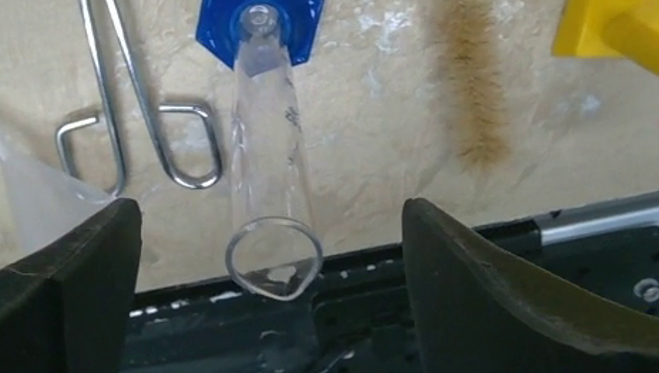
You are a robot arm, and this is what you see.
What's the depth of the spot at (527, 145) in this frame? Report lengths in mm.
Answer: 320 millimeters
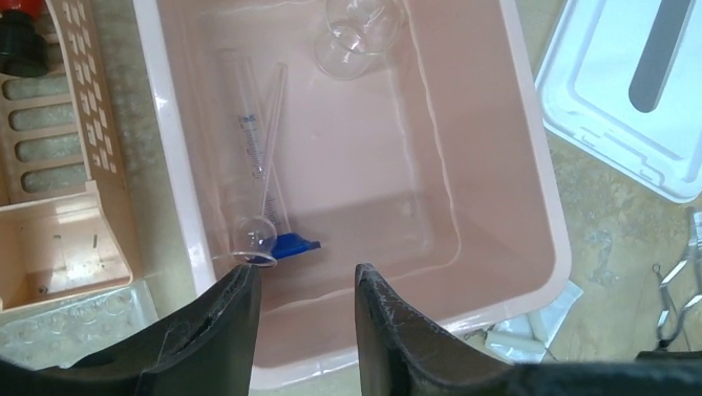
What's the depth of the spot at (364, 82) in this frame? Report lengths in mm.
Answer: 395 millimeters
